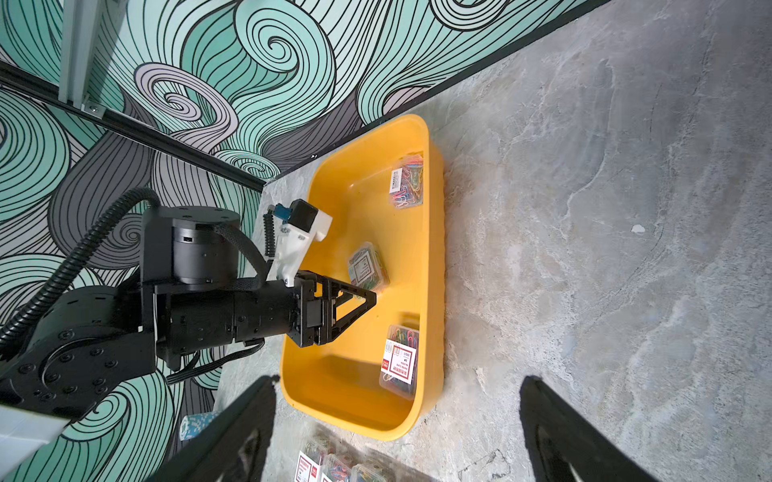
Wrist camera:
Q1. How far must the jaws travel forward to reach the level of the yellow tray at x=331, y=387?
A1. The approach depth from the fingertips to the yellow tray at x=331, y=387 is about 19.1 centimetres.

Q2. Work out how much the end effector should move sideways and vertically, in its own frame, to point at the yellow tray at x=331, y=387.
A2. The sideways and vertical offset from the gripper's axis to the yellow tray at x=331, y=387 is 8.9 centimetres to the left and 25.9 centimetres down.

